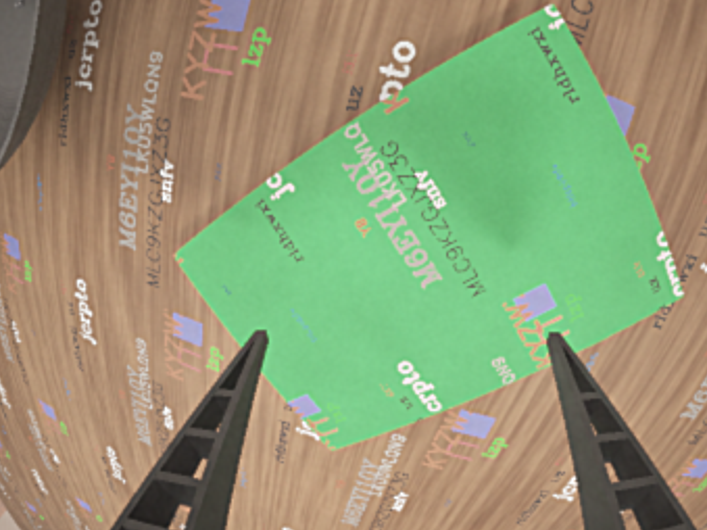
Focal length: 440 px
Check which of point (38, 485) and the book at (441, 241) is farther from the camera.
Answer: Probably point (38, 485).
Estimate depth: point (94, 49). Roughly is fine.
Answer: It's about 19 cm away.
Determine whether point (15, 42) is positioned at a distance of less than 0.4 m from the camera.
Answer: Yes.
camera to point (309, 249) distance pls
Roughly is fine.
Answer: Looks like 19 cm.
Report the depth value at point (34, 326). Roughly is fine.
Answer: 28 cm.
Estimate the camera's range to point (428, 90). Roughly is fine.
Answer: 15 cm from the camera.
